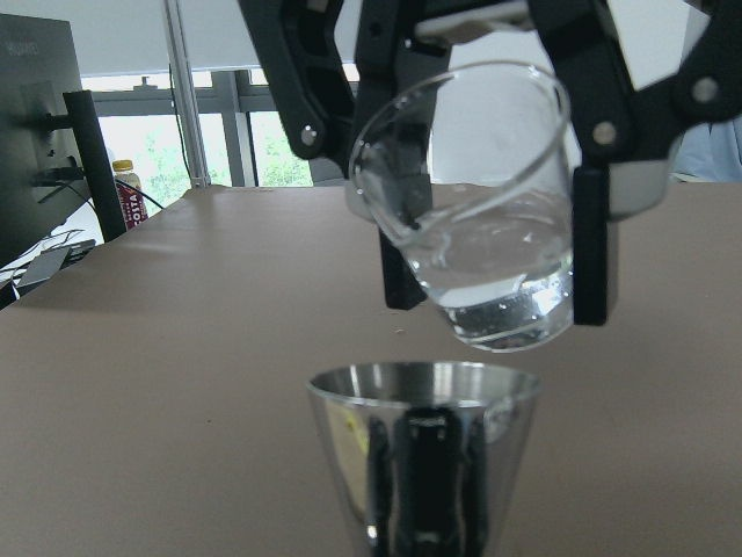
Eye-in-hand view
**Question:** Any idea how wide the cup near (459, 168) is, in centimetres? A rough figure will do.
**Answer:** 5 centimeters.

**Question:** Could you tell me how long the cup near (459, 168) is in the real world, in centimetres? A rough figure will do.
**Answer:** 7 centimeters.

